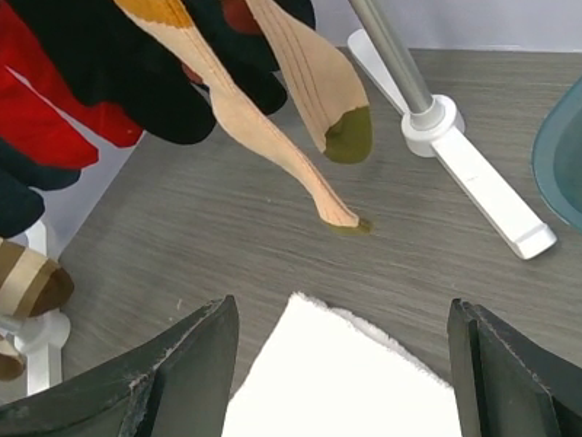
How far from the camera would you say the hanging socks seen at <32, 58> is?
About 54.4 cm from the camera.
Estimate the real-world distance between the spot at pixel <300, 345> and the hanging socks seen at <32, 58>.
It's about 35.2 cm.
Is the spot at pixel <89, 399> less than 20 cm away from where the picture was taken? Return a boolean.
true
